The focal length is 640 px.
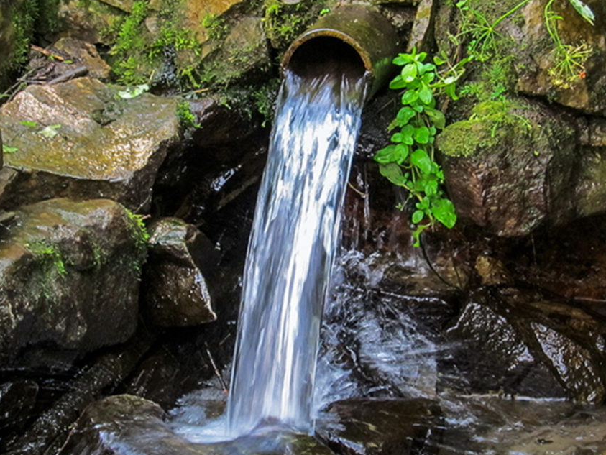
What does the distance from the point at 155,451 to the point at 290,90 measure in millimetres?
2529

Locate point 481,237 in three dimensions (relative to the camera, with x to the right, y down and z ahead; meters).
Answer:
(1.36, 0.08, 4.84)

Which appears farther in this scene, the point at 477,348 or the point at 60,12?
the point at 60,12

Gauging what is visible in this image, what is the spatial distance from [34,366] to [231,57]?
258 cm

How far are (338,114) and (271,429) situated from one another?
6.68 ft

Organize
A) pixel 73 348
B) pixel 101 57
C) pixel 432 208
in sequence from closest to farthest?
pixel 73 348 → pixel 432 208 → pixel 101 57

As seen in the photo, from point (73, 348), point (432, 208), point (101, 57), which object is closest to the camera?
point (73, 348)

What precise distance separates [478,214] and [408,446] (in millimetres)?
1506

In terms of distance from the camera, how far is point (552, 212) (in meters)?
3.99

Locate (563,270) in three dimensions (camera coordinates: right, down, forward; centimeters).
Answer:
(201, 33, 490)

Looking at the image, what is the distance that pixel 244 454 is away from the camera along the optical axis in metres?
3.06

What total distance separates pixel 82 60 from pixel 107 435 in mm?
3153

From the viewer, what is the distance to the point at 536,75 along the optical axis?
394cm

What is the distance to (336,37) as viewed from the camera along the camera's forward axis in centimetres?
391

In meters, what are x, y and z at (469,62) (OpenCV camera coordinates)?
(1.09, -1.09, 4.20)

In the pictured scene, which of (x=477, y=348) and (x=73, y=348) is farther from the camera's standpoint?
(x=477, y=348)

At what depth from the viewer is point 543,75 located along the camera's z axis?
154 inches

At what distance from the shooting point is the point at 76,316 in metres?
3.45

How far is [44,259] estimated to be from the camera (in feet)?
10.7

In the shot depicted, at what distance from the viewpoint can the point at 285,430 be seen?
134 inches

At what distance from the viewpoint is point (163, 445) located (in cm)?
304

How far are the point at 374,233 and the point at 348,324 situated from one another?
82 cm
